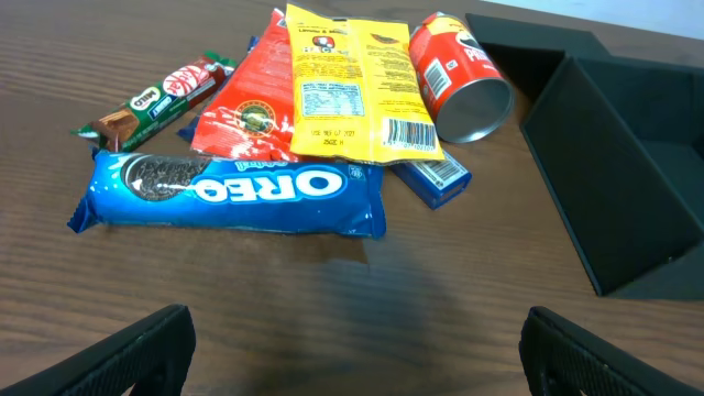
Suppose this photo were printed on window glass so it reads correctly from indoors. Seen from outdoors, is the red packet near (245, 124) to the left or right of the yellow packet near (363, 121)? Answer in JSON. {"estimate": "right"}
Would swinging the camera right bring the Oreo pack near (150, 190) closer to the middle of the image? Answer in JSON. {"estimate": "no"}
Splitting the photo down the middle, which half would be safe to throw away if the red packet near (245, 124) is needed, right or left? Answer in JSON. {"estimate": "right"}
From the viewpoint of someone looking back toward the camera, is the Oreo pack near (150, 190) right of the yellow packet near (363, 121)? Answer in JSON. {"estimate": "yes"}
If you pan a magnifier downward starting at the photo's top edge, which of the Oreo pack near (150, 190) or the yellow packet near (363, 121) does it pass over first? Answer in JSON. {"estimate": "the yellow packet"}
